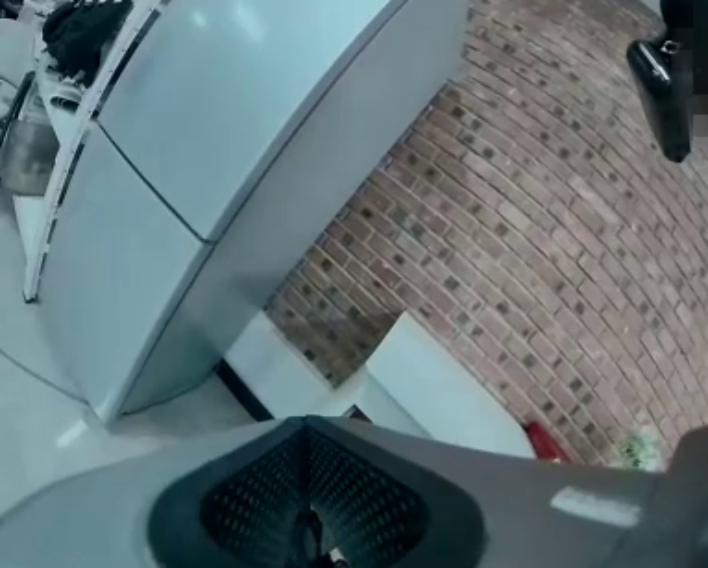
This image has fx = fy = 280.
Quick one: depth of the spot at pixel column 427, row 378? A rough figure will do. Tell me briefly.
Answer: I'd estimate 522 millimeters.
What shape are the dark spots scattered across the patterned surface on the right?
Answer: Small squares
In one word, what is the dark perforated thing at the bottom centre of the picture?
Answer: Gripper
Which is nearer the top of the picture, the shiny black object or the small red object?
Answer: The shiny black object is nearer the top than the small red object.
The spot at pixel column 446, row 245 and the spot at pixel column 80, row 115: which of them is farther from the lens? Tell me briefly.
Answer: That's the spot at pixel column 446, row 245.
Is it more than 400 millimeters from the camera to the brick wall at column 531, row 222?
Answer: yep
